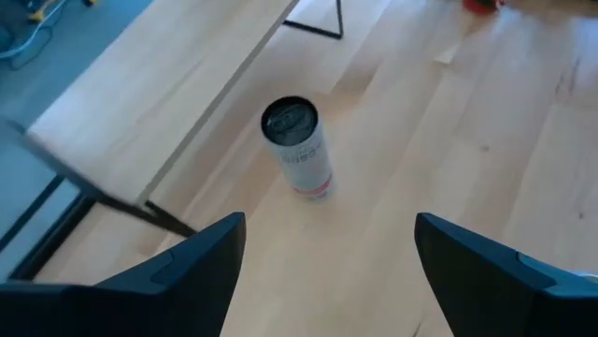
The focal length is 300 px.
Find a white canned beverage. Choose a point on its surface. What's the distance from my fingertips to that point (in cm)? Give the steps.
Where the fingertips would meet: at (329, 225), depth ≈ 11.0 cm
White canned beverage: at (291, 123), depth ≈ 27.6 cm
Forward = object depth − fingertip depth = 27.6 − 11.0 = 16.6 cm
Right of the fingertips ≈ -1.9 cm
Down from the fingertips ≈ -6.3 cm
Total distance = √(forward² + right² + down²) = √(16.6² + (-1.9)² + (-6.3)²) = 17.9 cm
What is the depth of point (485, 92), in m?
0.425
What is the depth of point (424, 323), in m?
0.323
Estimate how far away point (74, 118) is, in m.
0.345
